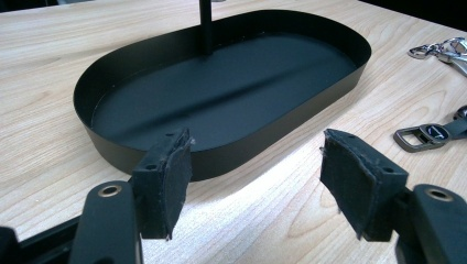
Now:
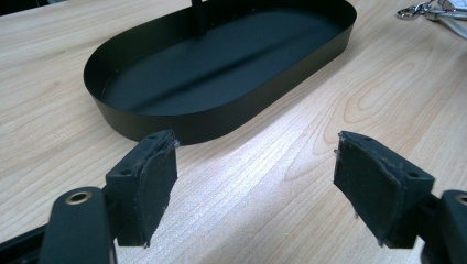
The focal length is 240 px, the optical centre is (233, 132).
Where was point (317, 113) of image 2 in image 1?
hidden
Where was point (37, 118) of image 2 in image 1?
[17, 133]
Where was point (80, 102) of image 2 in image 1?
[68, 119]
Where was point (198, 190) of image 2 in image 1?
[189, 242]
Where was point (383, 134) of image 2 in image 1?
hidden
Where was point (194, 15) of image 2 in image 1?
[202, 34]
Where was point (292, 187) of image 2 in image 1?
[296, 247]
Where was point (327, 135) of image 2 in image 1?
hidden
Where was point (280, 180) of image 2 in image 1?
[282, 237]
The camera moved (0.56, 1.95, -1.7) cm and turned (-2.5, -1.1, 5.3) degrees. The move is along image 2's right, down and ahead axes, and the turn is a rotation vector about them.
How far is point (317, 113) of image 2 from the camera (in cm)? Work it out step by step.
Same point in image 1: hidden, so can't triangulate
Depth by eye ~ 19.5 cm
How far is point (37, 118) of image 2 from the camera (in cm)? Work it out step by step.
Same point in image 1: (17, 133)
Lens distortion: small
Corrected for the turn = (17, 133) rotated by (2.5, 1.1, -5.3) degrees = (26, 142)
Shift in y = 142 - 118 = 24 px
Pixels from centre = 142 - 132 = 10 px
Depth = (focal length * move down - pixels from centre * move ahead) / shift = (240 * 1.95 - 10 * (-1.7)) / 24 = (468 - (-17)) / 24 = 485 / 24 = 20.2 cm
